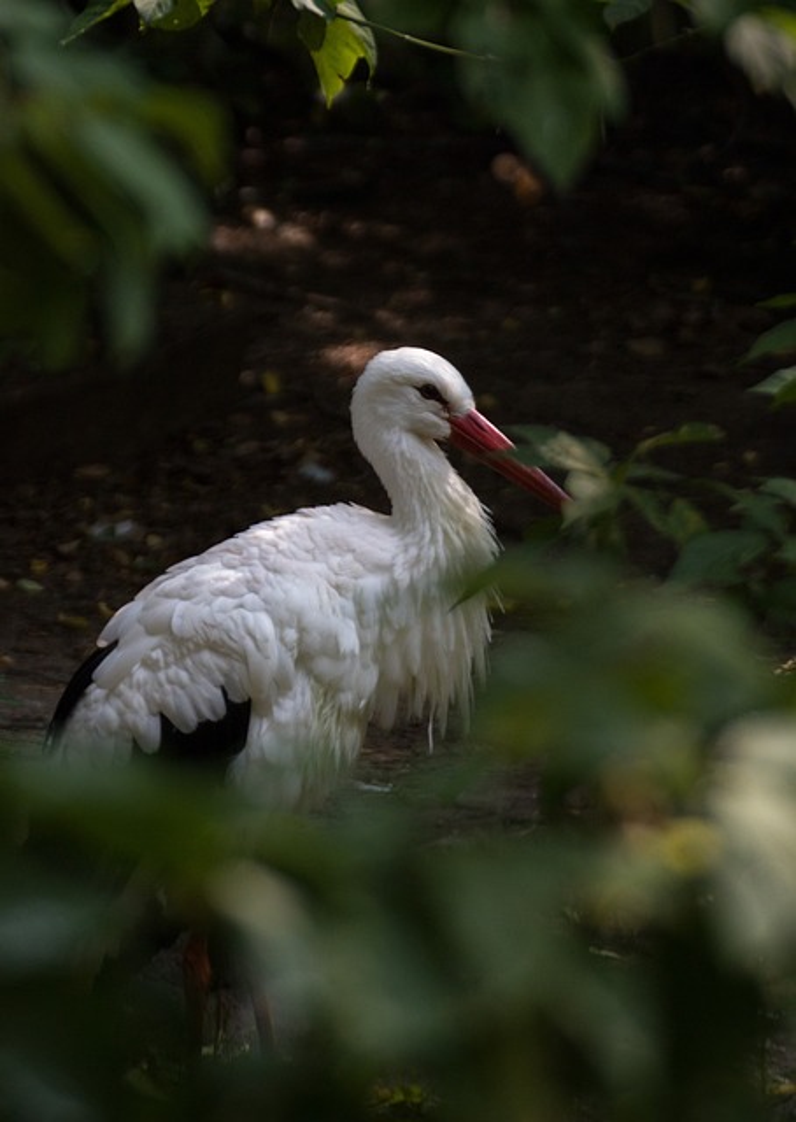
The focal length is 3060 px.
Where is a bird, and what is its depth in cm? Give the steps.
Location: (312, 610)
Endpoints: (60, 761), (509, 442)
Span in the image = sqrt((509 - 60)^2 + (761 - 442)^2) = 551 px
Physical span ≈ 67.0 cm
Distance from the camera = focal length * physical span / span in the image = 3060 * 67.0 / 551 = 372.1 cm
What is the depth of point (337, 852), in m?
1.786
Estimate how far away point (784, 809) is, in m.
1.794
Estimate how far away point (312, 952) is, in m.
1.752
